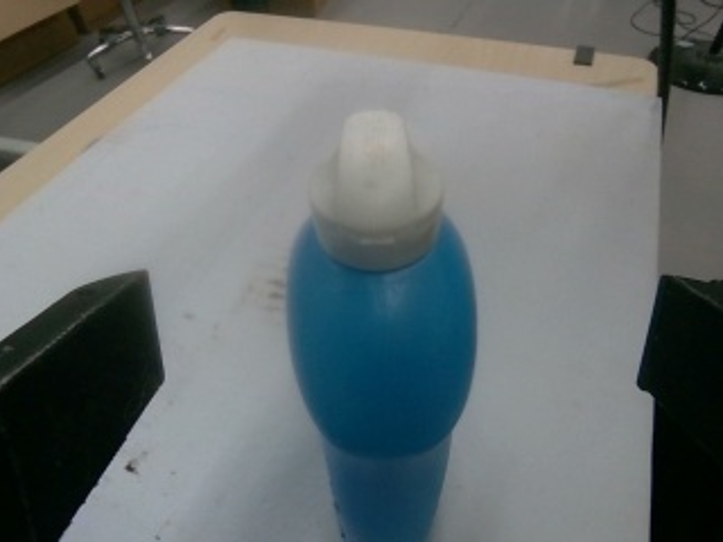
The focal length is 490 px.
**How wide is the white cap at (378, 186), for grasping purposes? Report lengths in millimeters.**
31 millimeters

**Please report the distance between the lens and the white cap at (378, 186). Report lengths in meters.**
0.111 meters

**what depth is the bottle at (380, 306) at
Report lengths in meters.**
0.118 meters

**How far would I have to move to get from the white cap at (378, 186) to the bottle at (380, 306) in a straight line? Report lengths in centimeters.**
2.8 centimeters

